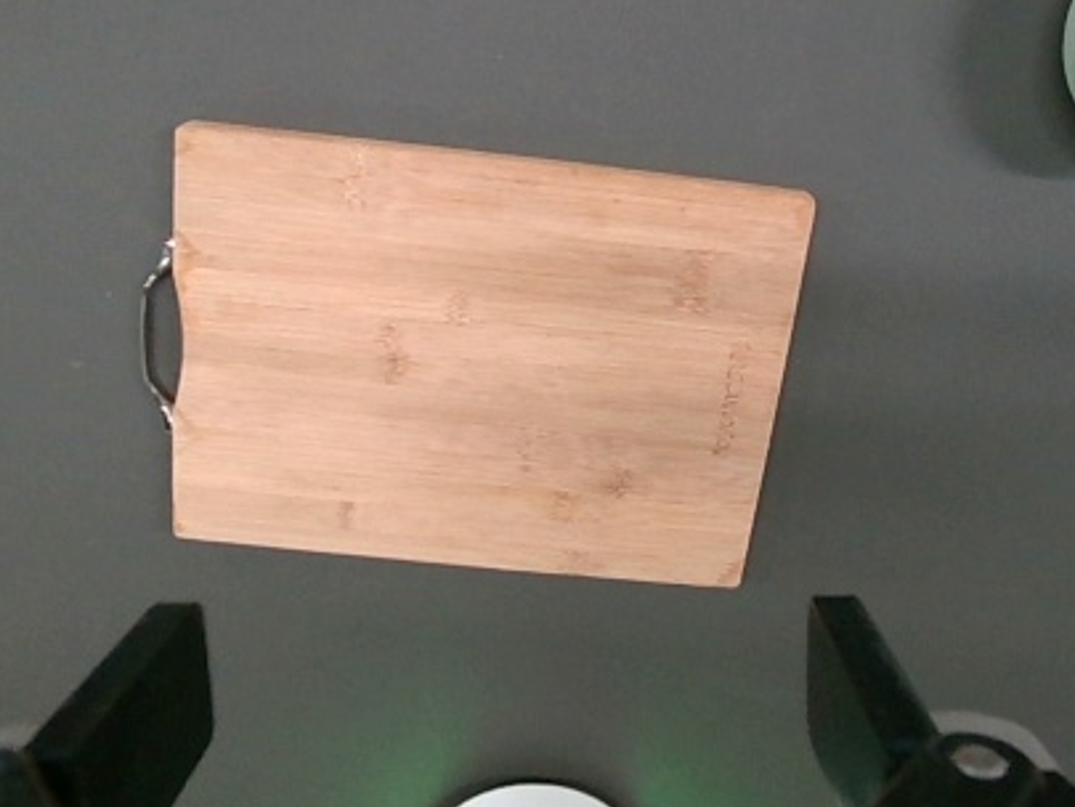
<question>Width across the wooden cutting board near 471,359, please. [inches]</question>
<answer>12.8 inches.</answer>
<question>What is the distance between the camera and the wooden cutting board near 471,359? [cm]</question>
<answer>56.1 centimeters.</answer>
